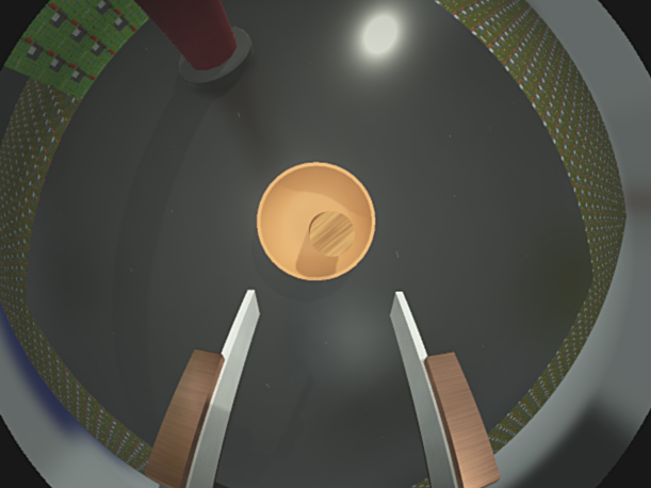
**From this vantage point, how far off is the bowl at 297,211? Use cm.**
21.8 cm

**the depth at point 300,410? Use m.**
0.257 m

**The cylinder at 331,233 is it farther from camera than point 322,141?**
no

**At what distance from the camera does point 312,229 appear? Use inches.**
7.1 in

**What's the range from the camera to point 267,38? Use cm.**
18.9 cm

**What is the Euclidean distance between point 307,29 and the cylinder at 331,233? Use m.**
0.257 m

